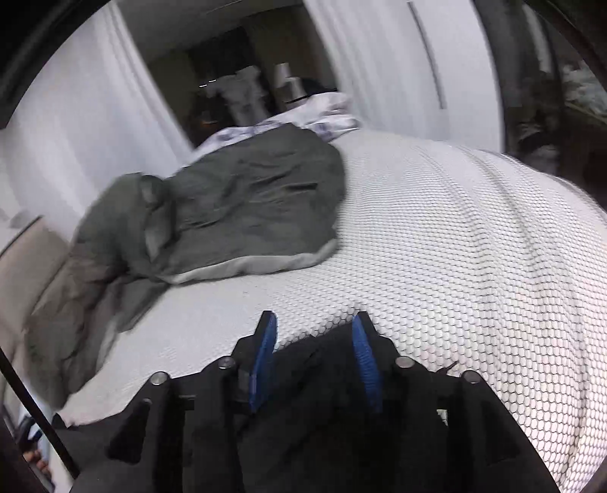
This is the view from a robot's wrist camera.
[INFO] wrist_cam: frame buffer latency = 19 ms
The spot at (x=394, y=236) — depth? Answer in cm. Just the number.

35.6

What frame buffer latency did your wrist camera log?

The logged frame buffer latency is 19 ms.

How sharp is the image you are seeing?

Somewhat soft and blurry.

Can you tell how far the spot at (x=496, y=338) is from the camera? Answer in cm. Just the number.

17.3

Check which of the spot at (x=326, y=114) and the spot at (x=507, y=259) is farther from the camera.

spot at (x=326, y=114)

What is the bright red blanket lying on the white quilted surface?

The bunched-up blanket-like cloth there is dark grey-green, not red.

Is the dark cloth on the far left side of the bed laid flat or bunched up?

It is bunched up and rumpled.

